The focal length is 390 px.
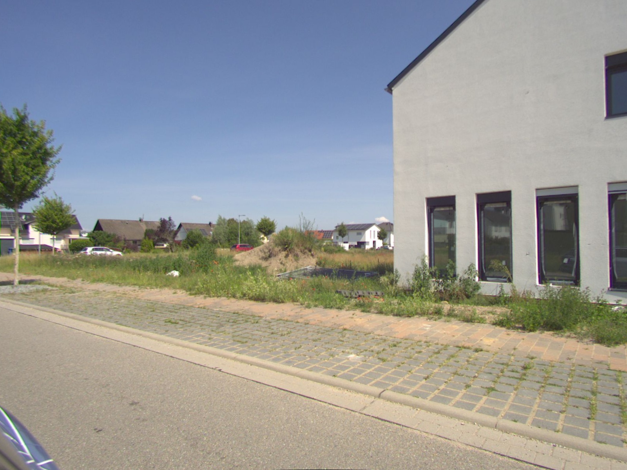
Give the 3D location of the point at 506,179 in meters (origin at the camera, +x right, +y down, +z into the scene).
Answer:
(4.81, -1.35, 9.62)

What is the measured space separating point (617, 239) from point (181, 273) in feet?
48.0

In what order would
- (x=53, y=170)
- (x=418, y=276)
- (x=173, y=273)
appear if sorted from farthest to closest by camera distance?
(x=173, y=273) > (x=53, y=170) > (x=418, y=276)

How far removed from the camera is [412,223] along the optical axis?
11.2m

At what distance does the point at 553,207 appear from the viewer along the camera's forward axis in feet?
30.3

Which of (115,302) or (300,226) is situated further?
(300,226)

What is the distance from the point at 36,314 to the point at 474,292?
10.0 meters

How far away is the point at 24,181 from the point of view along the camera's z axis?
40.0 feet

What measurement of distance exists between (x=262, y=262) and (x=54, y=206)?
3241 centimetres

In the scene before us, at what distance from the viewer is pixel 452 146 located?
10541 millimetres

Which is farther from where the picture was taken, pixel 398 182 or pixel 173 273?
pixel 173 273

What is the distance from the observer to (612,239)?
8.35m

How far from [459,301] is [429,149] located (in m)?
4.20

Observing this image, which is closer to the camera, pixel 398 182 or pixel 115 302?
pixel 115 302

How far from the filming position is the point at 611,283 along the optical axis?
326 inches

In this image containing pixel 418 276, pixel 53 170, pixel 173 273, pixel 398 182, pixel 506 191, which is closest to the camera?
pixel 506 191

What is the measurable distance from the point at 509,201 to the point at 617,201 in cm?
217

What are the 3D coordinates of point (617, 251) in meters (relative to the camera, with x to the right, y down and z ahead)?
(6.70, 0.36, 8.43)

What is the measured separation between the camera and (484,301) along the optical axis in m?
9.12

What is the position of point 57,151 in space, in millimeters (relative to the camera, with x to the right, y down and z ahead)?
(-8522, -2711, 13234)

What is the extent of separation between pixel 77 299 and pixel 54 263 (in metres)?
16.3

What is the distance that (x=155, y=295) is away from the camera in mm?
10798

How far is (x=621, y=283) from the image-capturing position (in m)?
8.39
